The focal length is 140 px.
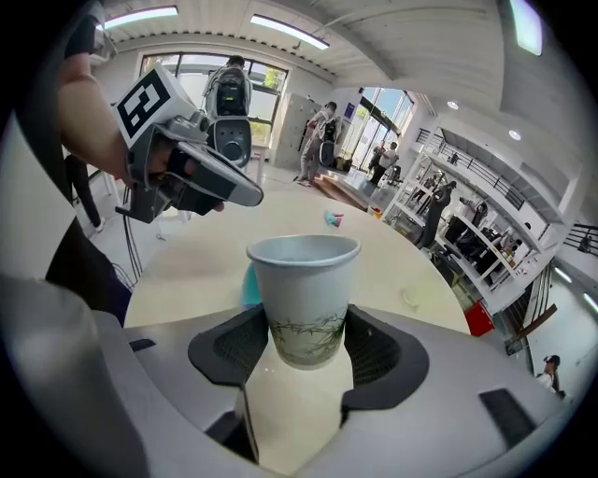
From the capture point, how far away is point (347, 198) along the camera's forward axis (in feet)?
9.38

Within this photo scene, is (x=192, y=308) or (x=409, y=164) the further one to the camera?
(x=409, y=164)

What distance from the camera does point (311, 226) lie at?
455 millimetres

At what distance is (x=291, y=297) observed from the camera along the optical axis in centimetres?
6.8

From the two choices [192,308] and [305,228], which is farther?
[305,228]

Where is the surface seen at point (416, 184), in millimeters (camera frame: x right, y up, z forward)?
(1426, 700, 1478)

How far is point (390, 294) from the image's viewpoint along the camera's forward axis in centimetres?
32.9

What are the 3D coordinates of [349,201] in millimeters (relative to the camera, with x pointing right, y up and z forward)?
(922, 777, 2801)

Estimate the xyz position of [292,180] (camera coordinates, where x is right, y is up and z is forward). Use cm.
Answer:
(-28.9, 135.8, 315.4)

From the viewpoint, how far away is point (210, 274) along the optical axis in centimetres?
23.3

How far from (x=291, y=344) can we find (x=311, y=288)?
4.6cm

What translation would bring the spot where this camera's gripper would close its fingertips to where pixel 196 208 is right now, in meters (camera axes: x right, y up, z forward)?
(-0.133, 0.092, 0.047)

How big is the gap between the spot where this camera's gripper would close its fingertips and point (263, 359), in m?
0.14

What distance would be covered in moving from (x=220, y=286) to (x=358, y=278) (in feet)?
1.02

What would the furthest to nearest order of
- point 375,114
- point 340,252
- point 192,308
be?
1. point 375,114
2. point 192,308
3. point 340,252

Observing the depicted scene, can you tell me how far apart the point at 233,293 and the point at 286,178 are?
3.27m

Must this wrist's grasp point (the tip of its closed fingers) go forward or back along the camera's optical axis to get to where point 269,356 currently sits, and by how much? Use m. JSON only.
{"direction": "forward", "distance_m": 0.060}

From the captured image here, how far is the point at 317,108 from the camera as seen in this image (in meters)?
2.76

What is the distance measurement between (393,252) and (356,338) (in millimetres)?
530

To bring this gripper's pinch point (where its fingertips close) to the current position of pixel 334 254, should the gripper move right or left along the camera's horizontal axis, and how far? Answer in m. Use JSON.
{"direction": "right", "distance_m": 0.029}

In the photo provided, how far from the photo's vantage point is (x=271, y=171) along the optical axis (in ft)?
10.71

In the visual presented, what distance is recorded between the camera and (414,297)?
34.0 cm

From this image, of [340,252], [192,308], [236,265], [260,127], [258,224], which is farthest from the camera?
[260,127]

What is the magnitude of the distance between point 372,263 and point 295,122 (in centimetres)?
381.2

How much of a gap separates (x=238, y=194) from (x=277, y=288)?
0.11 metres

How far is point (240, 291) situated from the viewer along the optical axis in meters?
0.23

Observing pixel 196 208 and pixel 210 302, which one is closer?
pixel 196 208
